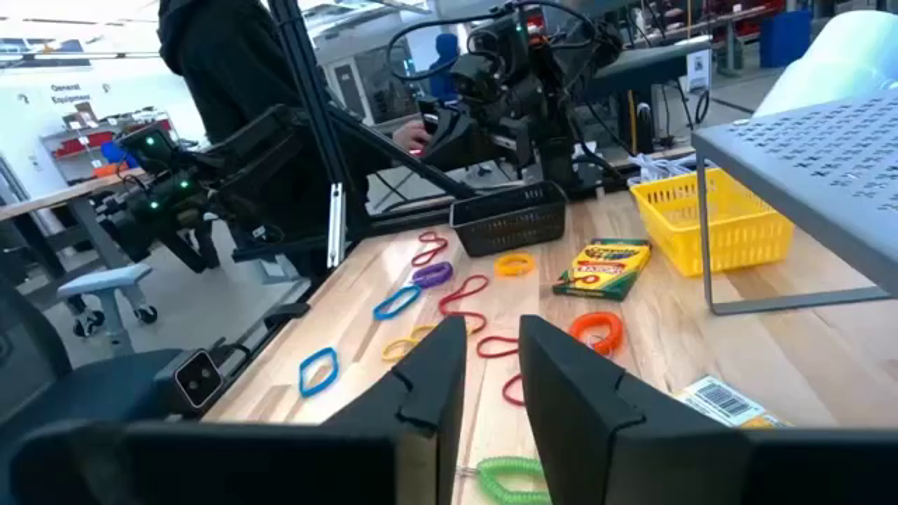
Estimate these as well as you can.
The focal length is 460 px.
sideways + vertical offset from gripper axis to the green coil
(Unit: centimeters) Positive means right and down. [3, 17]
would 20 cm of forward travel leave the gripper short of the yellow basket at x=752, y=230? yes
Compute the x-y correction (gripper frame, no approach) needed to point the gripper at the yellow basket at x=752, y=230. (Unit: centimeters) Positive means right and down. [25, 6]
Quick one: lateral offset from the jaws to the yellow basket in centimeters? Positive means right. 25
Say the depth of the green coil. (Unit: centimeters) 29
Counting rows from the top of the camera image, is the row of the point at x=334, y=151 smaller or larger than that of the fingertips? smaller
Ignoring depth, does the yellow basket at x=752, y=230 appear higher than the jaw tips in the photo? yes
